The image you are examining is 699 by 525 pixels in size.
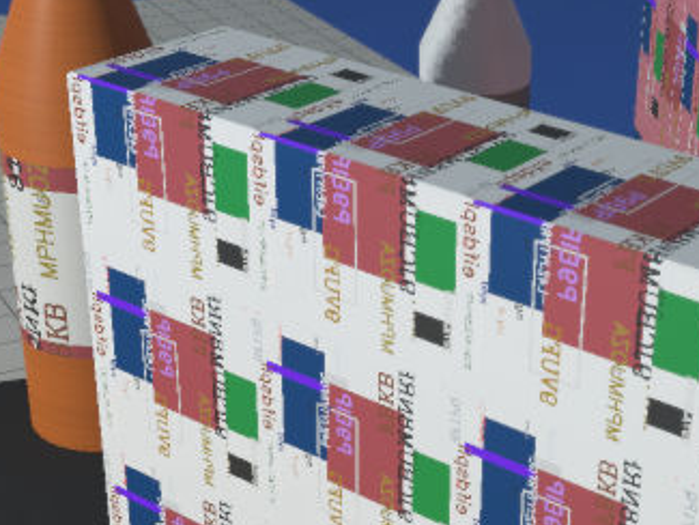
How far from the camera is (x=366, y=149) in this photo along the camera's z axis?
0.352m

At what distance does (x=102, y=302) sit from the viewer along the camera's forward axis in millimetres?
422

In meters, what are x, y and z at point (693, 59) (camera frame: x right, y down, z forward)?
(0.130, -0.077, 0.593)

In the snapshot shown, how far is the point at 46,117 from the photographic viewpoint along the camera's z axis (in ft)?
1.821

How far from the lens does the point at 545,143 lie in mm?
356

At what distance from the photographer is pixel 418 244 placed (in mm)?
340

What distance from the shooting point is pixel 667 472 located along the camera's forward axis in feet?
1.034

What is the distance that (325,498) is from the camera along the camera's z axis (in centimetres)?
38.9

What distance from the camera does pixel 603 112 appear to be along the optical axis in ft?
8.984

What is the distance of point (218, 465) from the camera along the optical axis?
16.27 inches
